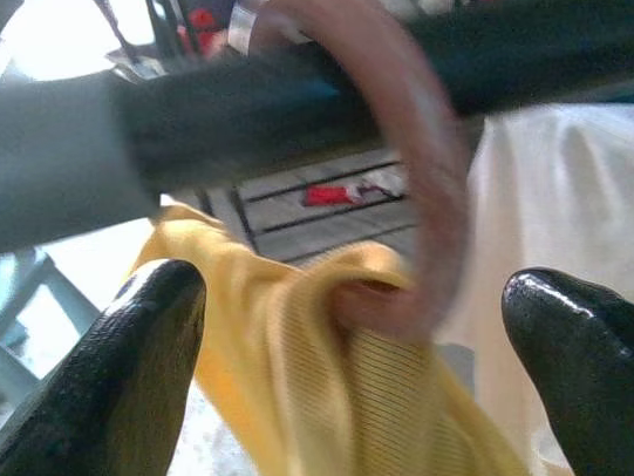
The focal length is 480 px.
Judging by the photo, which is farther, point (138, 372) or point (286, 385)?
point (286, 385)

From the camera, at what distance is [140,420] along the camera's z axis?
2.63 inches

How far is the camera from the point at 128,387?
2.51 inches

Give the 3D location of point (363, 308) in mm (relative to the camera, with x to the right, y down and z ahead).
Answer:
(8, 12, 81)

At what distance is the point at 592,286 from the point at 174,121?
75mm

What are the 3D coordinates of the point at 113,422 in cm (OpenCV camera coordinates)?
(-2.6, 2.3, 6.0)

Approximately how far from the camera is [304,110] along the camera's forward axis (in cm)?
7.5

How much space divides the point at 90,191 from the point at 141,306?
2.0cm

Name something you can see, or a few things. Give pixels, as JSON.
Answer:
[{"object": "brown hanger hook", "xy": [418, 182]}]

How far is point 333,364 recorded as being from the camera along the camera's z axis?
8.7cm

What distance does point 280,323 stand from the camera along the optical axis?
0.093m

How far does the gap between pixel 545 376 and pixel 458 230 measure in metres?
0.036

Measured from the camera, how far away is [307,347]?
89 mm

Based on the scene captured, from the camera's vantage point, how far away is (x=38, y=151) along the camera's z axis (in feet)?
0.248

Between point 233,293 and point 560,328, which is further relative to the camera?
point 233,293

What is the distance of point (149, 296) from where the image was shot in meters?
0.080
